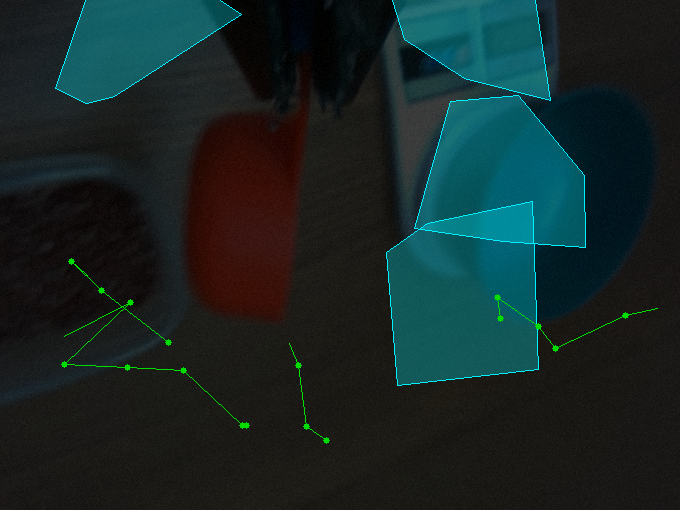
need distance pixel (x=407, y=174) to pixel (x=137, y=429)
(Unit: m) Approximately 0.289 metres
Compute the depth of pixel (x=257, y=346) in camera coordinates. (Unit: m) Approximately 0.402 metres
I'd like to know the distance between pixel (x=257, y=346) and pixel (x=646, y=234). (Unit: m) Approximately 0.472 metres
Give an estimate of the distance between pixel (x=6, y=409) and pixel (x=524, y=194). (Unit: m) Approximately 0.425 metres
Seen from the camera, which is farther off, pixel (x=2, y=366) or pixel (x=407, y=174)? Pixel (x=407, y=174)
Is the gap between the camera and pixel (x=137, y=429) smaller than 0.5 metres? Yes
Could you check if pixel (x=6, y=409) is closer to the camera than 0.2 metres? No
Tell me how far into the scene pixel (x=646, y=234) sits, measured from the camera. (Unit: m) Approximately 0.604 metres
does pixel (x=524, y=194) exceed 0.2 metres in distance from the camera Yes
